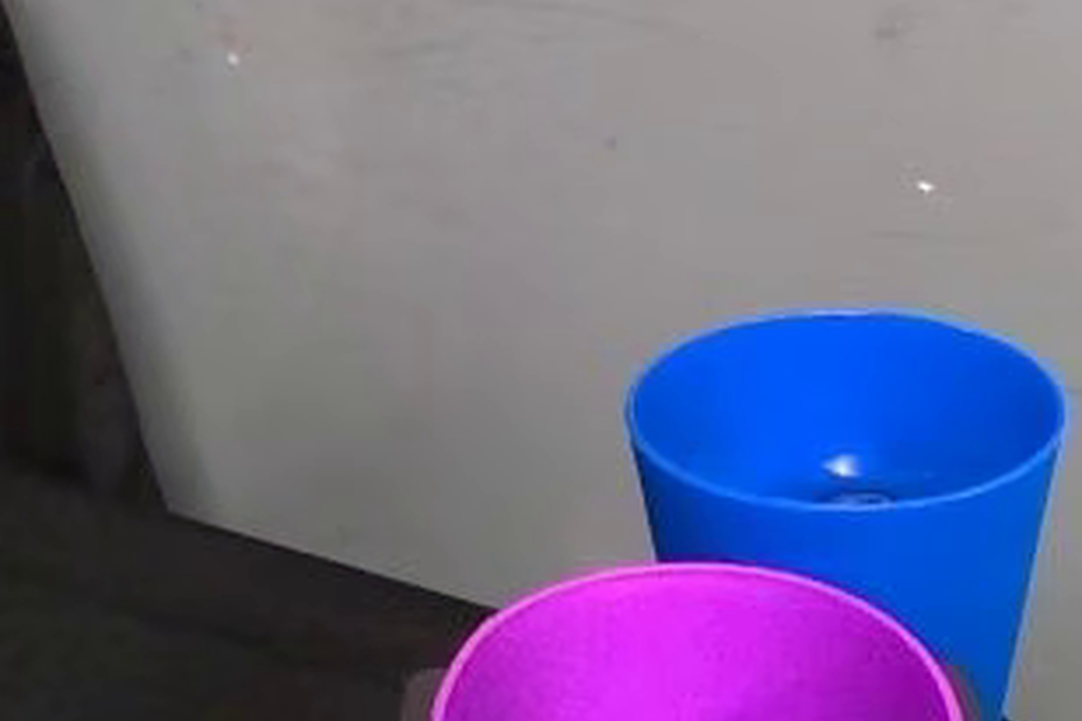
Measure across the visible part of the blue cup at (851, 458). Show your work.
Real size ≈ 6.2 cm
Opposite edges: (657, 364), (1035, 547)
Size in the image = √((1035 - 657)² + (547 - 364)²) = 420 px
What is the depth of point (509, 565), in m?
0.87
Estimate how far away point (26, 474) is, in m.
0.54
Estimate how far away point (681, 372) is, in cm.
21.9
